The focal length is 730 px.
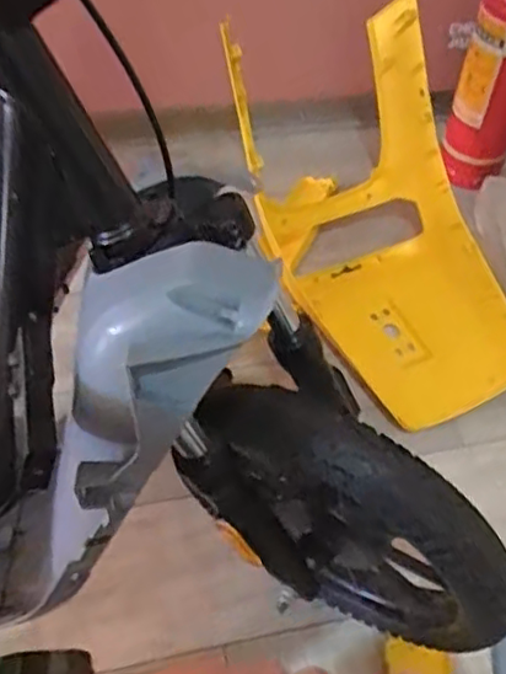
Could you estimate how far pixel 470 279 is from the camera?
3.715ft

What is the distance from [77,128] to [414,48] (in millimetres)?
800

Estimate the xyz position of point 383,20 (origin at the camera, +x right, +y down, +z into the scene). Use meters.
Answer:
(0.201, -0.486, 1.100)

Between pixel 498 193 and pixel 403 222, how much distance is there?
0.854 feet

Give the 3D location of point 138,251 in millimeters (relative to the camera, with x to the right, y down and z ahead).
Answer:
(-85, -63, 545)

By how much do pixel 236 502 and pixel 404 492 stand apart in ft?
0.479

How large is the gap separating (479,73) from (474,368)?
546 millimetres

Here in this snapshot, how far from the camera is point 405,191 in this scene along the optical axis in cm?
121.0

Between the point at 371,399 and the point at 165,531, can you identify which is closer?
the point at 165,531

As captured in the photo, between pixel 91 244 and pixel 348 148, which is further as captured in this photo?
pixel 348 148

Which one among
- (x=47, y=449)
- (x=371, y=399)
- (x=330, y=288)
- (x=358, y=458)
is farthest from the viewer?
(x=330, y=288)

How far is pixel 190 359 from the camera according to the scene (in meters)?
0.470

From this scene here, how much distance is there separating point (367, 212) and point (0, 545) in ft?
2.587

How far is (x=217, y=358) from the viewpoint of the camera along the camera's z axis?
18.86 inches

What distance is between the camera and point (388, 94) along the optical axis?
1.170m

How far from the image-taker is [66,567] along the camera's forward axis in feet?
1.963

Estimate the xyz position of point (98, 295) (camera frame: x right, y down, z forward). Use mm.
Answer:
(-110, -30, 529)

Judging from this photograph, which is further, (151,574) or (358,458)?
(151,574)

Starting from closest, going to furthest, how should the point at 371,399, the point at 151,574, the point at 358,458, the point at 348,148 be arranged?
the point at 358,458 → the point at 151,574 → the point at 371,399 → the point at 348,148

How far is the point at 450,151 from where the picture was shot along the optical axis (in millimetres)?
1371

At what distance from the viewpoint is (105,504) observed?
54.7 cm

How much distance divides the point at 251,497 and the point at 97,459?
15.1cm

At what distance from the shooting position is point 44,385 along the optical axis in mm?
523
